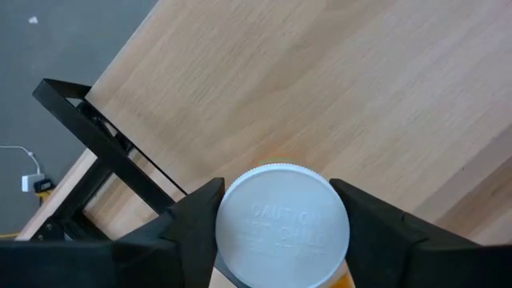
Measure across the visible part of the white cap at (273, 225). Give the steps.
Actual size ≈ 4.4 cm
Opposite edges: (216, 225), (348, 225)
Size in the image = 348 - 216 = 132 px
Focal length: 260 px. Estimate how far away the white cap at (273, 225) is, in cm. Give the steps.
Distance from the camera = focal length * actual size / size in the image = 260 * 4.4 / 132 = 8.7 cm
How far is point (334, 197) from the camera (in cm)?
8.6
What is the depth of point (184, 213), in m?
0.072
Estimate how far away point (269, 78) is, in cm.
15.0
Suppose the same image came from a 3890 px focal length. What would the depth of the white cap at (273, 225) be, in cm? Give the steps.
Distance from the camera = focal length * actual size / size in the image = 3890 * 4.4 / 132 = 129.7 cm
